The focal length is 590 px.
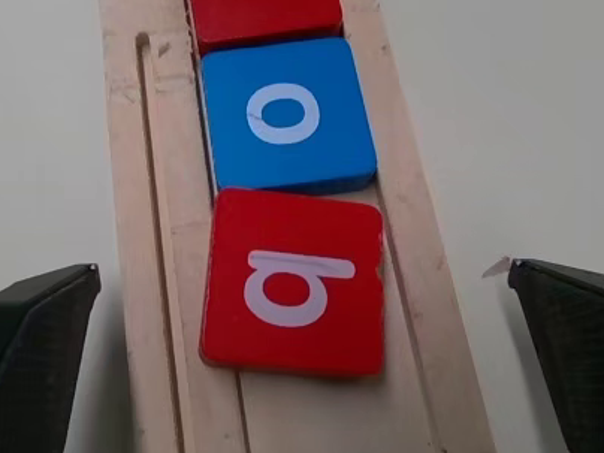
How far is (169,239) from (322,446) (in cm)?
4.9

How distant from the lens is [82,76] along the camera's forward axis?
0.445ft

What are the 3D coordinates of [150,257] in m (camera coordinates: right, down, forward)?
(-0.031, 0.006, 0.118)

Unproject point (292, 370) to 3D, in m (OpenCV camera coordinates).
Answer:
(-0.002, 0.026, 0.106)

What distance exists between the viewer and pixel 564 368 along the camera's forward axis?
0.090 meters

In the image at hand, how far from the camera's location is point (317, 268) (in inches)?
4.42

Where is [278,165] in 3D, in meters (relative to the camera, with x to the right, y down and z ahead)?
(-0.005, -0.012, 0.121)

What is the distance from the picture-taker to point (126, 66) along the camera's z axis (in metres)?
0.131

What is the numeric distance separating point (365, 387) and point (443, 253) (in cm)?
3.2

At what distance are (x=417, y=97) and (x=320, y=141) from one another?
3.1 centimetres

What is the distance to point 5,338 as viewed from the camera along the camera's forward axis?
0.216 ft

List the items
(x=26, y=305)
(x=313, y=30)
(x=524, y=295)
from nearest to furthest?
(x=26, y=305) < (x=524, y=295) < (x=313, y=30)

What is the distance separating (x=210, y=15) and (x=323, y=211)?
52mm

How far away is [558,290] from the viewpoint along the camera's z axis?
9.2cm

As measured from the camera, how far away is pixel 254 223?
114 mm

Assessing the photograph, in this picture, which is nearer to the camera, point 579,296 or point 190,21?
point 579,296

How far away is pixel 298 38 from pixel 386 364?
0.073 meters

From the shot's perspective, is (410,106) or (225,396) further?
(410,106)

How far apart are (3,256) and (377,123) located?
0.086m

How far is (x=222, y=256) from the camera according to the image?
111mm

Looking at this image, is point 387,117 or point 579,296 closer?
point 579,296

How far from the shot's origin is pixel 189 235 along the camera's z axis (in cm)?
11.9

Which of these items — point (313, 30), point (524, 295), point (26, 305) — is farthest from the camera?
point (313, 30)
